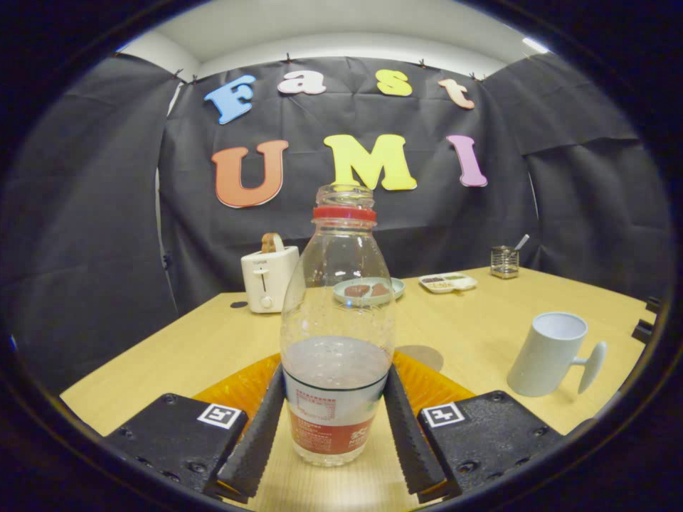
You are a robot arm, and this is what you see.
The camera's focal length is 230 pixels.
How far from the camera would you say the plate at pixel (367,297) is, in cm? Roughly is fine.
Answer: 10cm
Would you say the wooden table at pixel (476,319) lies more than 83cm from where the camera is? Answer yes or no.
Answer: no
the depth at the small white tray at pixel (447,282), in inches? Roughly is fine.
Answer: 25in
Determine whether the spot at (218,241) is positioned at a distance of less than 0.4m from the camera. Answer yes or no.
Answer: no
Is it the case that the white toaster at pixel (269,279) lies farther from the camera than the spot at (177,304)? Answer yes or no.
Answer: no
